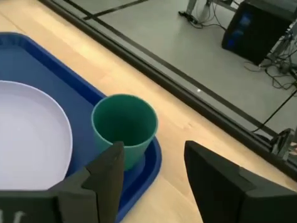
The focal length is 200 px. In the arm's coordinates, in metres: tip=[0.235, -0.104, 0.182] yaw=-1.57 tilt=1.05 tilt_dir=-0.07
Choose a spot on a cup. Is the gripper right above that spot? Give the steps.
Cup: pixel (124, 127)
Going straight down, the gripper lands at: (123, 222)
Offset right in the picture ≈ -0.007 m
Offset up in the picture ≈ 0.116 m
Picture right, in the arm's axes = (cos(yaw), sin(yaw)) = (cos(-1.57), sin(-1.57)) = (0.001, -1.000)
Picture up, in the arm's axes = (-sin(yaw), cos(yaw)) = (1.000, 0.001)
Move = offset right × picture right + offset up × picture up = -0.007 × (0.001, -1.000) + 0.116 × (1.000, 0.001) = (0.116, 0.007) m
New position = tip + move = (0.235, -0.104) + (0.116, 0.007) = (0.351, -0.097) m
Length of the move = √(0.116² + 0.007²) = 0.116 m
Lined up (within 0.02 m)? 0.116 ≥ 0.02, so no
